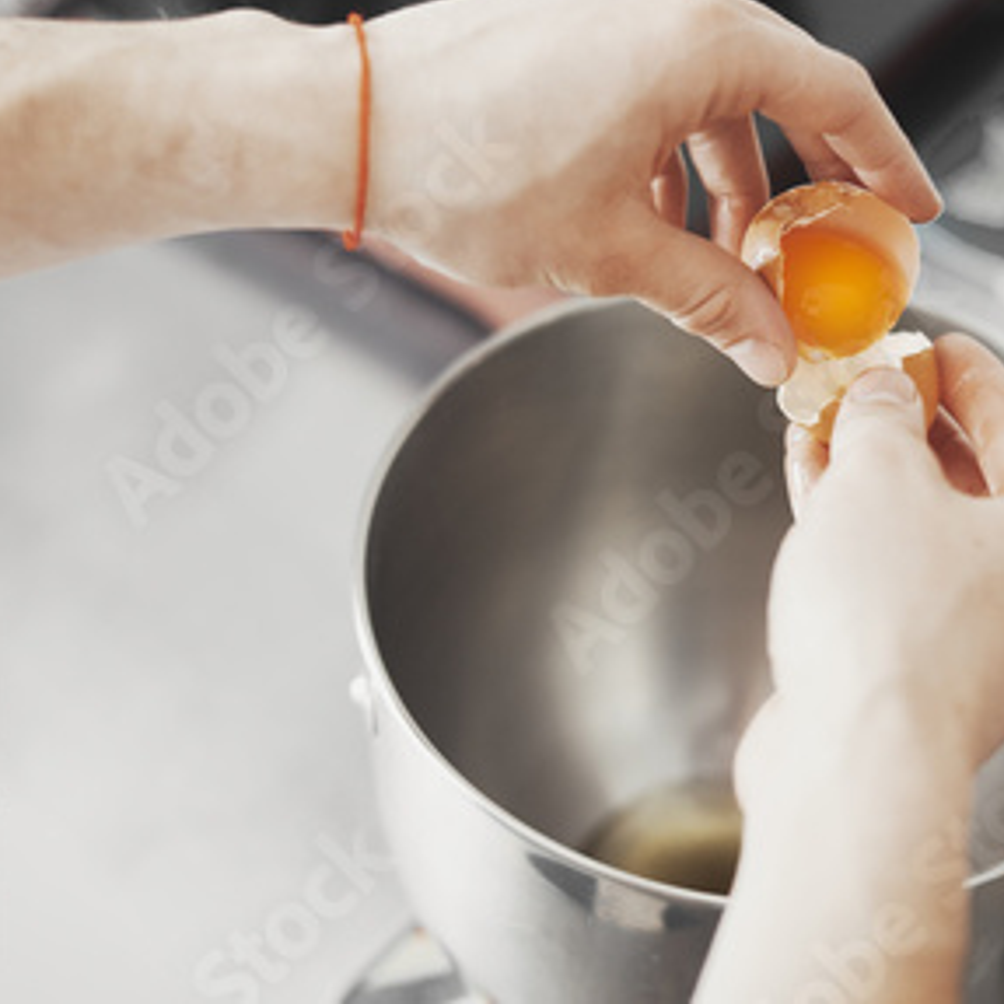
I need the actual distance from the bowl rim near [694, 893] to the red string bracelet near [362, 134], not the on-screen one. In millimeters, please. approx. 228 millimetres
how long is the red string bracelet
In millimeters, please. approx. 64 millimetres
